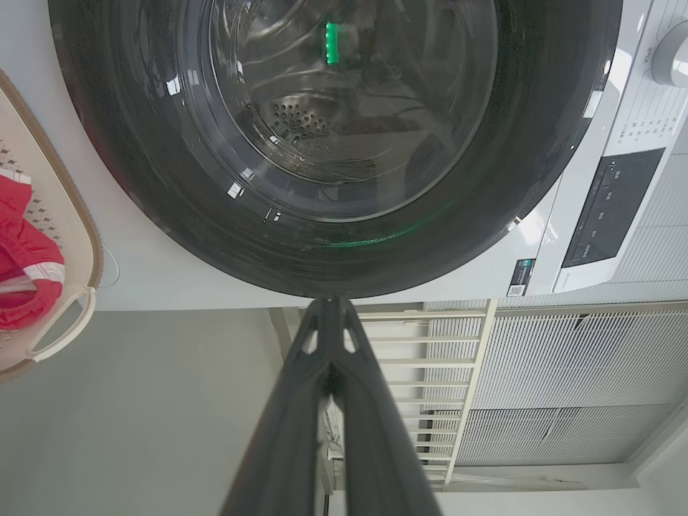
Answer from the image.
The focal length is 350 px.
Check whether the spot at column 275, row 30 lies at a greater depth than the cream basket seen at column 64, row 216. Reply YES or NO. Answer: NO
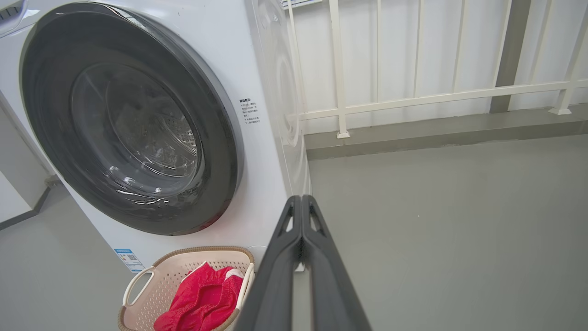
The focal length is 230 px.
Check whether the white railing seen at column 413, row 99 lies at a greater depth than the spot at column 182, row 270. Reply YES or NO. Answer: YES
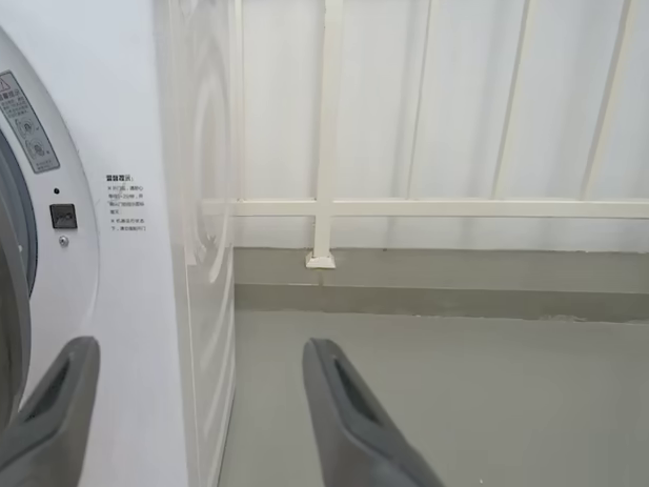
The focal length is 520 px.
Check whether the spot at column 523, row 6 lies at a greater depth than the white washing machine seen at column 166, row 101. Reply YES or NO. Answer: YES
